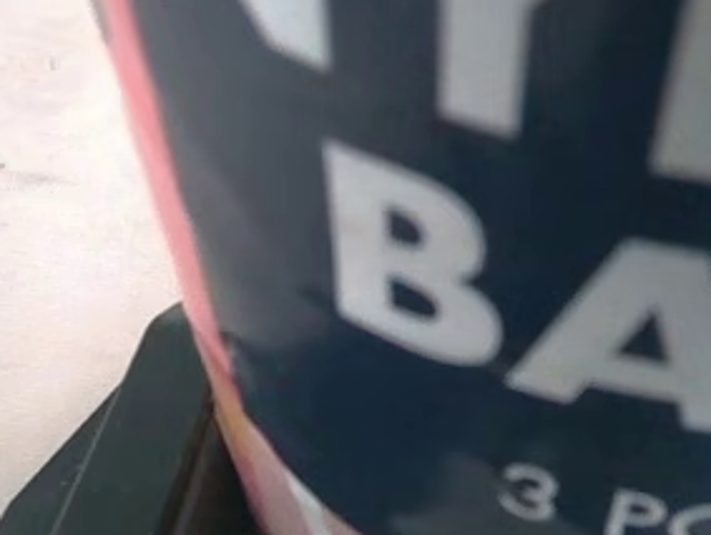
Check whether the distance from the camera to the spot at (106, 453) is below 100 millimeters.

Yes.

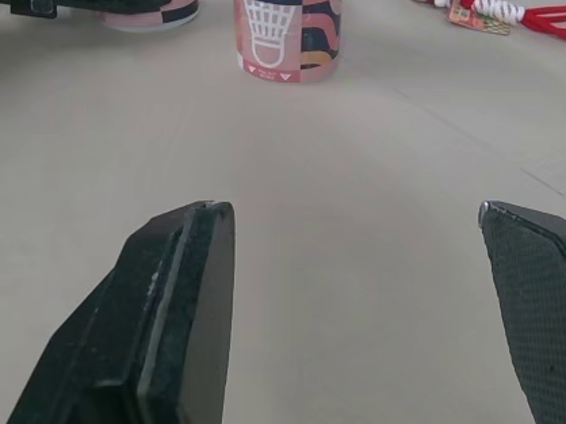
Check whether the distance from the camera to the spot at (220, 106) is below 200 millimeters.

No.

